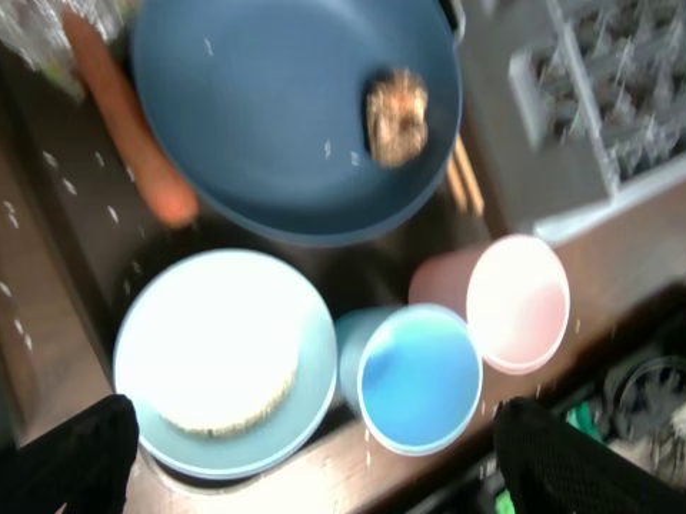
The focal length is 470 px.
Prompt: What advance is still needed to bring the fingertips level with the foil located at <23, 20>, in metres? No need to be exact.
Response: The forward offset of the foil located at <23, 20> from the gripper's fingertips along the gripper's pointing direction is 0.21 metres.

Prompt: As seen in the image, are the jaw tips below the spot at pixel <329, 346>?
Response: Yes.

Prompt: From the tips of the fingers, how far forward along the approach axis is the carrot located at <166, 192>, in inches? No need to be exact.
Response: Projected onto the approach axis, the distance from the fingertips to the carrot located at <166, 192> comes to 7 inches.

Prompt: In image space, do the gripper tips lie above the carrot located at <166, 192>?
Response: No.

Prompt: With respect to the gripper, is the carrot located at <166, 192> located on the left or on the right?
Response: To bring the tool in line with the carrot located at <166, 192>, nudge it left.

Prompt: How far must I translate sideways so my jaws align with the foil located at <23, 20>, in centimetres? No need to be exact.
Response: Measured left/right from the fingertips, the foil located at <23, 20> sits 16 centimetres left.

